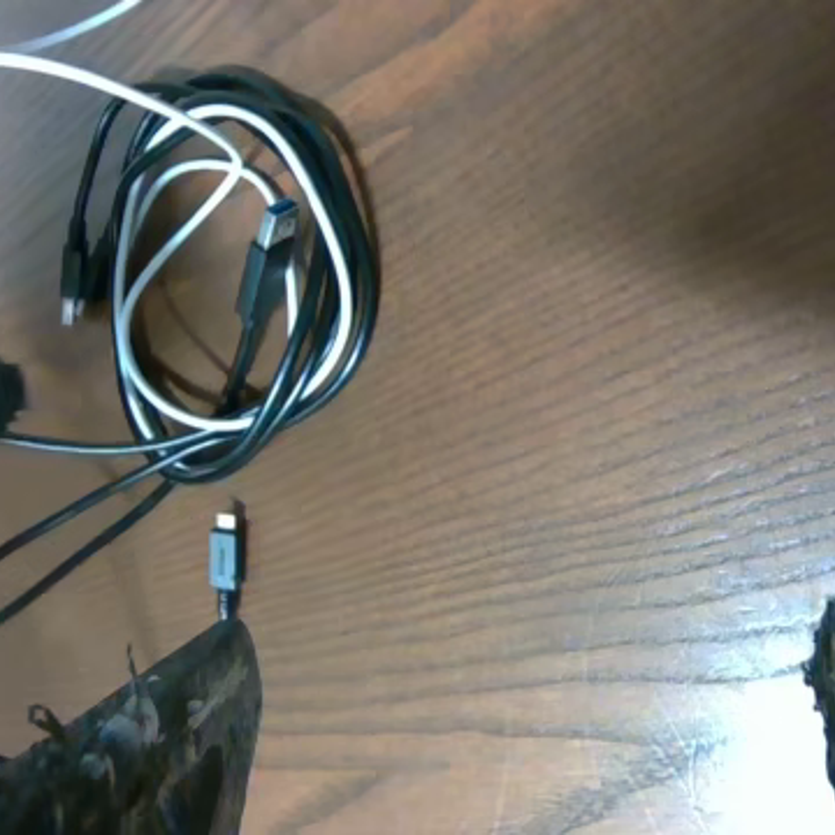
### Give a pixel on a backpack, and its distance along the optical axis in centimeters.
Backpack not found.

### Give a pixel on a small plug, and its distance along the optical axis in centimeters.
(x=228, y=557), 26.4 cm

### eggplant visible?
Nope.

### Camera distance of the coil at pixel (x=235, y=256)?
25.7 cm.

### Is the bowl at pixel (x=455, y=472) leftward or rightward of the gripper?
Not found.

